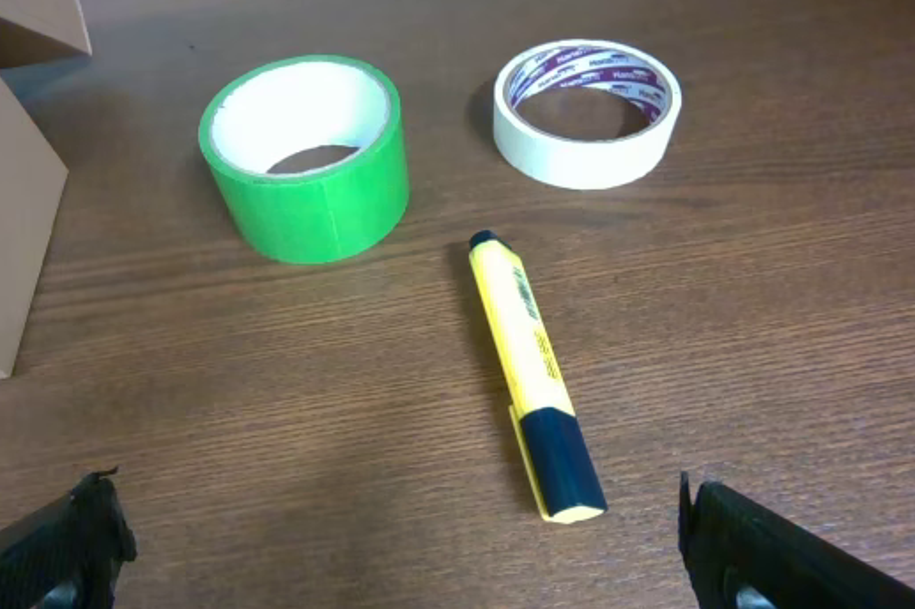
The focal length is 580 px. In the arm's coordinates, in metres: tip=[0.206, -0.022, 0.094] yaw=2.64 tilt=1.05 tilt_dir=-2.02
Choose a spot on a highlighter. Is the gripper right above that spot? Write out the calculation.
Highlighter: at (556, 452)
Where the gripper would land: (434, 606)
Gap right in the picture ≈ 0.040 m
Gap up in the picture ≈ 0.040 m
Picture right, in the arm's axes = (cos(yaw), sin(yaw)) = (cos(2.64), sin(2.64)) = (-0.877, 0.481)
Picture up, in the arm's axes = (-sin(yaw), cos(yaw)) = (-0.481, -0.877)
Move = gap right × picture right + gap up × picture up = 0.040 × (-0.877, 0.481) + 0.040 × (-0.481, -0.877) = (-0.054, -0.016) m
Target = tip + move = (0.206, -0.022) + (-0.054, -0.016) = (0.152, -0.038) m
Length of the move = √((-0.054)² + (-0.016)²) = 0.056 m
Lined up (within 0.02 m)? 0.056 ≥ 0.02, so no
